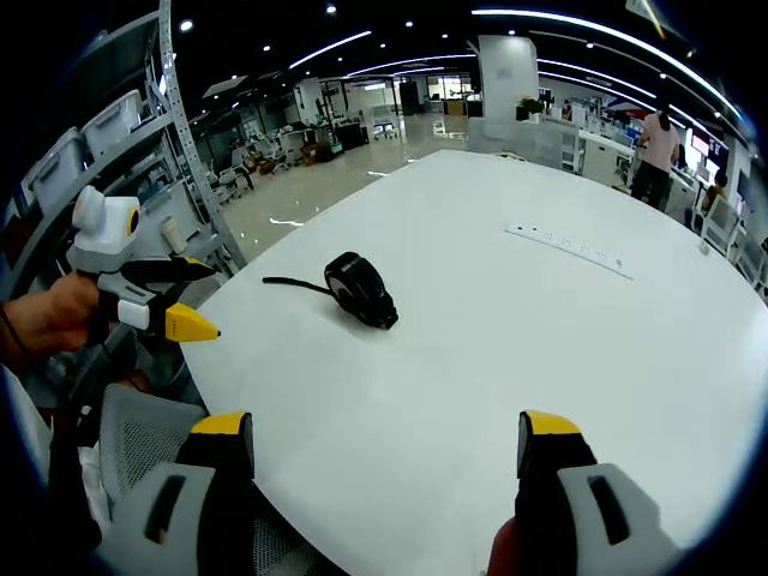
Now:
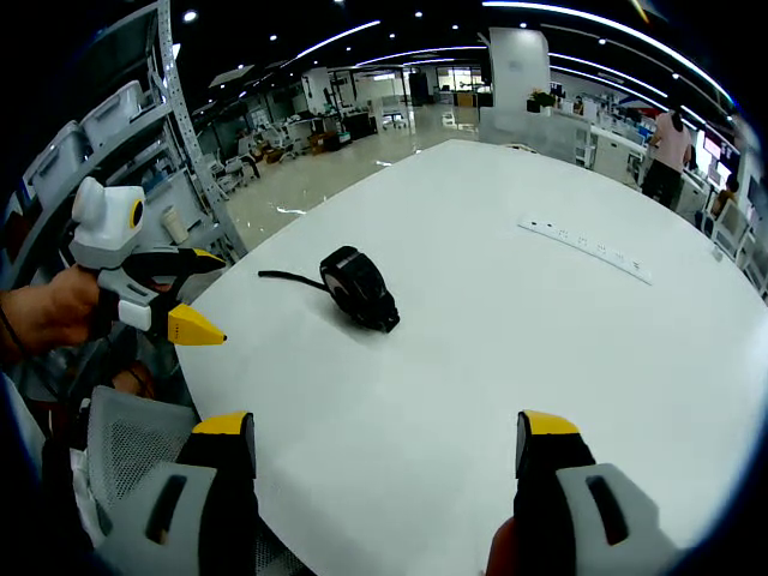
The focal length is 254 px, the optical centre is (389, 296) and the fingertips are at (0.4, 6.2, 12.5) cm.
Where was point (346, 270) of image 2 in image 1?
[349, 273]
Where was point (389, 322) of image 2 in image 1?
[388, 320]
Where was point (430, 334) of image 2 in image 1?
[428, 335]
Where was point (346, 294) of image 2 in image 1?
[349, 295]
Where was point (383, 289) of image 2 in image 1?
[382, 290]
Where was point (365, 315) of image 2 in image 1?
[366, 313]
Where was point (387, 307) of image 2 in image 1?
[386, 306]
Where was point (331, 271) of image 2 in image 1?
[336, 274]
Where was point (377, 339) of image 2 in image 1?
[378, 338]
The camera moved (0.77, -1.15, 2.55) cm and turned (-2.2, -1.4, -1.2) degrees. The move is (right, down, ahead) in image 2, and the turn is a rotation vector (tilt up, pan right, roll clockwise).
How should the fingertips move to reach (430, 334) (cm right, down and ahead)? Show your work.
Match in image 1: (428, 335)
Lens distortion: small
With the camera's turn undone = (428, 335) rotated by (2.2, 1.4, 1.2) degrees = (433, 326)
Parallax in y = 326 − 334 = -8 px, too small to triangulate
Estimated depth ≈ 29.1 cm
Right of the camera = (x − centre x) × depth ÷ focal length = (430 − 389) × 29.1 ÷ 254 = 4.7 cm
Down from the camera = (y − centre y) × depth ÷ focal length = (334 − 296) × 29.1 ÷ 254 = 4.4 cm
Offset = (right, down, depth) − fingertips = (4.7, 4.4, 29.1) − (0.4, 6.2, 12.5) = (4.3, -1.8, 16.6) cm
Would closing now pinch that exact spot? no
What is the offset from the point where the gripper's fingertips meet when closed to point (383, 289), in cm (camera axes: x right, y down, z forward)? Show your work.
Match in image 1: (382, 290)
Lens distortion: small
With the camera's turn undone = (382, 290) rotated by (2.2, 1.4, 1.2) degrees = (388, 280)
Parallax in y = 280 − 289 = -9 px, too small to triangulate
Estimated depth ≈ 28.6 cm
Right of the camera = (x − centre x) × depth ÷ focal length = (383 − 389) × 28.6 ÷ 254 = -0.7 cm
Down from the camera = (y − centre y) × depth ÷ focal length = (289 − 296) × 28.6 ÷ 254 = -0.8 cm
Offset = (right, down, depth) − fingertips = (-0.7, -0.8, 28.6) − (0.4, 6.2, 12.5) = (-1.1, -7.0, 16.1) cm
Would closing now pinch that exact spot? no
